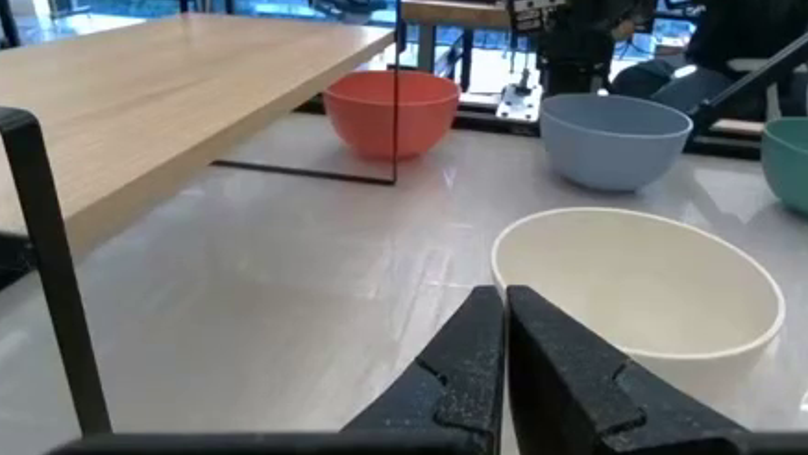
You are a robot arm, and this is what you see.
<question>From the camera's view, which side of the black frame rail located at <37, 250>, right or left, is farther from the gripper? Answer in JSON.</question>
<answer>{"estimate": "left"}</answer>
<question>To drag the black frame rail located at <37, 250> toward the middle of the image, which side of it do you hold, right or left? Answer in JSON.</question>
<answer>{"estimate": "right"}</answer>
